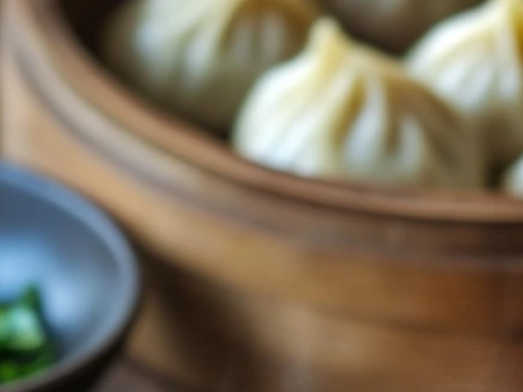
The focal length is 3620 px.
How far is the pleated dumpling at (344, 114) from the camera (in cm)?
101.1
